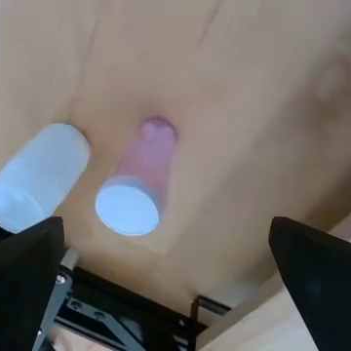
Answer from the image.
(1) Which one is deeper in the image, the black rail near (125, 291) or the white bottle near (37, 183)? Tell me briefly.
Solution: The black rail lies farther out.
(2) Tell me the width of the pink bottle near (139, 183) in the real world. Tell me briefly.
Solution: Approximately 0.022 meters.
